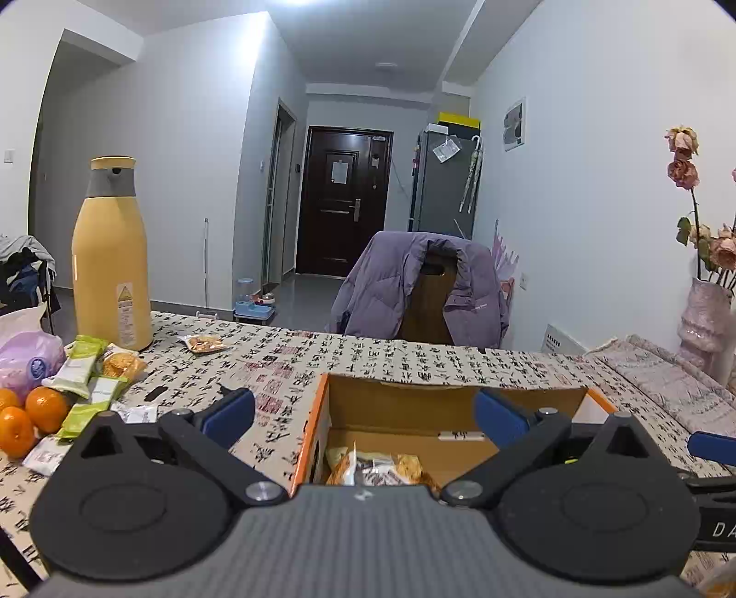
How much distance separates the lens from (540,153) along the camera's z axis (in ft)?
5.29

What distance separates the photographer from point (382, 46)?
2.69m

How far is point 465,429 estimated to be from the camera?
36.4cm

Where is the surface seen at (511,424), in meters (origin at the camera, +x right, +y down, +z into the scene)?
(0.050, 0.040, 0.105)

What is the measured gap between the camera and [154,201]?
94.38 inches

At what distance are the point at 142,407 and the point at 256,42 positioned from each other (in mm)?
2926

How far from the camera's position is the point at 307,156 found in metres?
4.32

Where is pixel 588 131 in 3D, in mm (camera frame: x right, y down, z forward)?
(965, -758, 1116)

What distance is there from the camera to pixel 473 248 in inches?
45.23

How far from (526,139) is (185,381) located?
216.2cm

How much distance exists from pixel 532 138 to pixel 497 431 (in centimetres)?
211.3

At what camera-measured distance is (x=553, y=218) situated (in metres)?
1.49

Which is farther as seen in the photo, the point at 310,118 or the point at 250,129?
the point at 310,118

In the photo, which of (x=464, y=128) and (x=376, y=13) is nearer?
(x=376, y=13)

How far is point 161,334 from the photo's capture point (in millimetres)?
535

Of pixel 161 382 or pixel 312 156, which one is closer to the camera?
pixel 161 382

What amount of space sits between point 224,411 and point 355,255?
182.11 inches

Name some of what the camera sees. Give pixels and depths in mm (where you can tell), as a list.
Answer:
- orange-edged cardboard box (460, 405): 355 mm
- purple bag (27, 363)
- tall yellow bottle (110, 257): 393 mm
